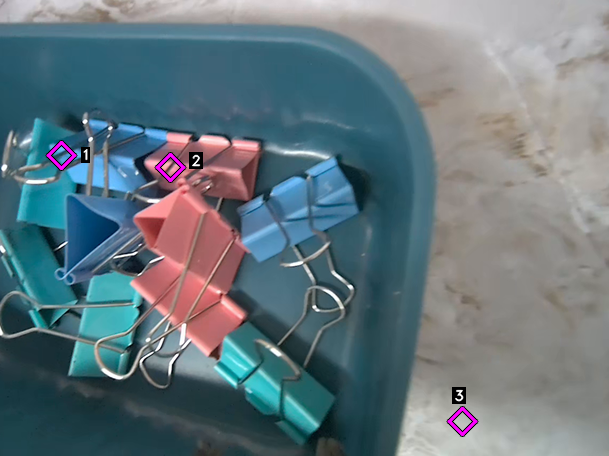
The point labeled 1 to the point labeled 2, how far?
6.2 centimeters
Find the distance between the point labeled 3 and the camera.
15.2 centimeters
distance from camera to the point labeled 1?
17.3 centimeters
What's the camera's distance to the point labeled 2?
16.3 centimeters
